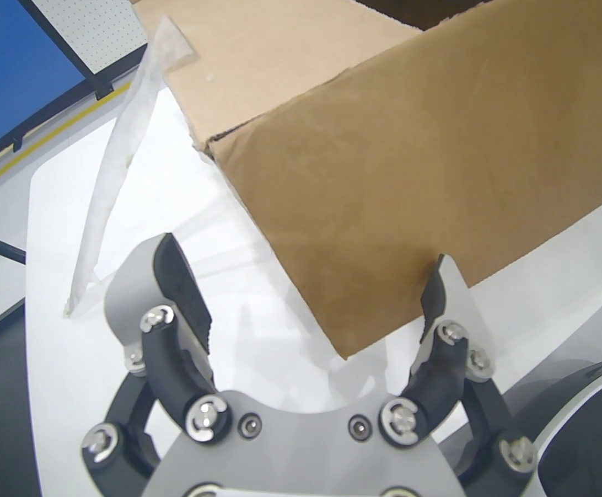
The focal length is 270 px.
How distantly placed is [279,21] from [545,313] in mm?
277

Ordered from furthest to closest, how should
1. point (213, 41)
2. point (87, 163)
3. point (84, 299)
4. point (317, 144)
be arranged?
point (87, 163), point (84, 299), point (213, 41), point (317, 144)

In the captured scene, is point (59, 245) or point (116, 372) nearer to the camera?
point (116, 372)

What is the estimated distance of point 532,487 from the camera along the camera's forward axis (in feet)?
1.158

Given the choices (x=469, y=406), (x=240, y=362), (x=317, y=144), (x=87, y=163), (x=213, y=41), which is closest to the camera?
(x=469, y=406)

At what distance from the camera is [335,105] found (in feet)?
0.357

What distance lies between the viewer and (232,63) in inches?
5.25

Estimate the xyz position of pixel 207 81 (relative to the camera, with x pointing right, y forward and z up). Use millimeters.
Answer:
(-48, 130, 85)

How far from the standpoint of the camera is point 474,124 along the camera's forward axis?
4.64 inches

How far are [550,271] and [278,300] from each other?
9.03 inches

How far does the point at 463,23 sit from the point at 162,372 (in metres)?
0.168

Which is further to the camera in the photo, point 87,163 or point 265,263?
point 87,163

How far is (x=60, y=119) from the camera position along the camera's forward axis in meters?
1.767

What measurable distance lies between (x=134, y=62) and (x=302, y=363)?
241.7cm

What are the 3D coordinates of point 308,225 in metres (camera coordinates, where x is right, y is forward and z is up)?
(0.004, 0.120, 0.010)

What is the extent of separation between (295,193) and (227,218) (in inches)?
7.75

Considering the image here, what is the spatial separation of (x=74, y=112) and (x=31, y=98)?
0.248 meters

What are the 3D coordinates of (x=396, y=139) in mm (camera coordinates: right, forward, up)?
(43, 117, 49)

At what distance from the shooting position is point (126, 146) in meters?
0.179

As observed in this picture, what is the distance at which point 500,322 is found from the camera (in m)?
0.197

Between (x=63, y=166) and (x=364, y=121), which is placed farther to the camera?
(x=63, y=166)

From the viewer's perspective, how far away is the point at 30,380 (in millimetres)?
262

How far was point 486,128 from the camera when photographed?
120mm
